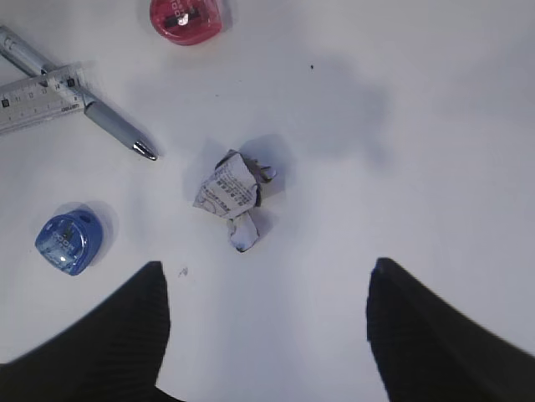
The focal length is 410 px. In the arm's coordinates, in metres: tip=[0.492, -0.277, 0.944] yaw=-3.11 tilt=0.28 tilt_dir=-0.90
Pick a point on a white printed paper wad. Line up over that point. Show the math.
White printed paper wad: pixel (231, 196)
Spot straight below the gripper: (299, 176)
Offset right in the picture ≈ -0.041 m
Offset up in the picture ≈ -0.011 m
Picture right, in the arm's axes = (cos(yaw), sin(yaw)) = (cos(-3.11), sin(-3.11)) = (-1.000, -0.032)
Picture up, in the arm's axes = (-sin(yaw), cos(yaw)) = (0.032, -1.000)
Move = offset right · picture right + offset up · picture up = -0.041 · (-1.000, -0.032) + (-0.011) · (0.032, -1.000) = (0.041, 0.012) m
Goal = tip + move = (0.492, -0.277) + (0.041, 0.012) = (0.533, -0.265) m
Distance to move = √(0.041² + 0.012²) = 0.043 m
Lined up already (within 0.02 m)? 0.043 ≥ 0.02, so no
